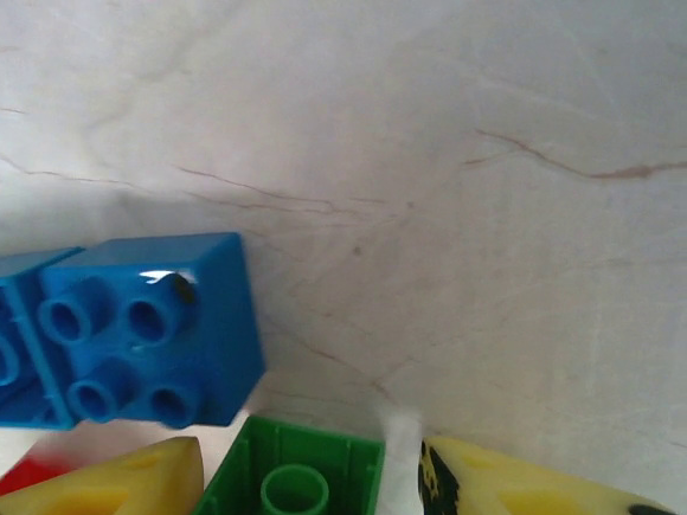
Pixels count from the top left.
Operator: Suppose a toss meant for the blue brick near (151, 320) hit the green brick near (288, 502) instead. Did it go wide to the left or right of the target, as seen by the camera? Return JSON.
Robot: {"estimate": "right"}
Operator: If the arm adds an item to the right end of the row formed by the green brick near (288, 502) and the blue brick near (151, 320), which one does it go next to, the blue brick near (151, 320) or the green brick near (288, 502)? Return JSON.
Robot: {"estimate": "the green brick"}
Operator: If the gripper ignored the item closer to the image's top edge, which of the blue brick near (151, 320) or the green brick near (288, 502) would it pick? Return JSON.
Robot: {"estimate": "the green brick"}
